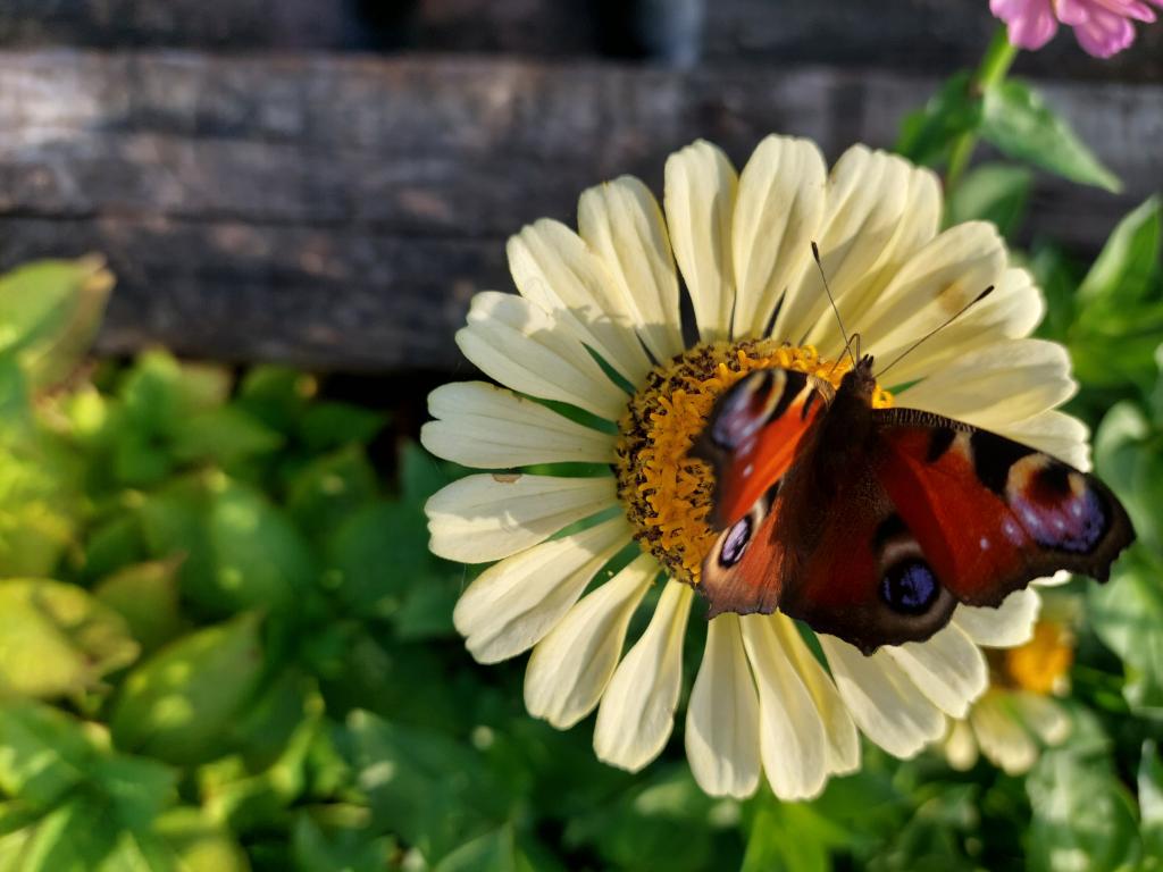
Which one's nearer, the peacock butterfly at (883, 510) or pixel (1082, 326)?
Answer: Pretty sure it's the peacock butterfly at (883, 510).
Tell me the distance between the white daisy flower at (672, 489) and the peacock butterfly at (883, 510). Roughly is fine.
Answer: Straight line: 23 millimetres.
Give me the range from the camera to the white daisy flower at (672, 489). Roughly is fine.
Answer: Depth: 159 millimetres.
